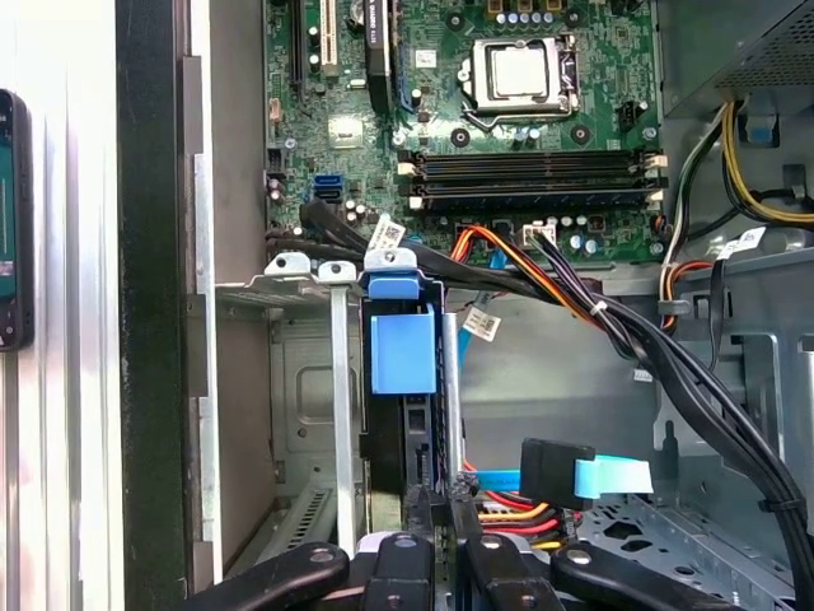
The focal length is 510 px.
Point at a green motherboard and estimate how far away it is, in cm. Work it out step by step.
Pixel: (326, 130)
Edges: (267, 131), (658, 131)
Span in the image = 658 − 267 = 391 px
True span ≈ 24.3 cm
Depth = focal length × true span ÷ span in the image = 510 × 24.3 ÷ 391 = 31.7 cm
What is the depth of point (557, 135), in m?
0.312
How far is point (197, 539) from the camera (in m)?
0.153
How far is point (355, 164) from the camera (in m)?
0.310
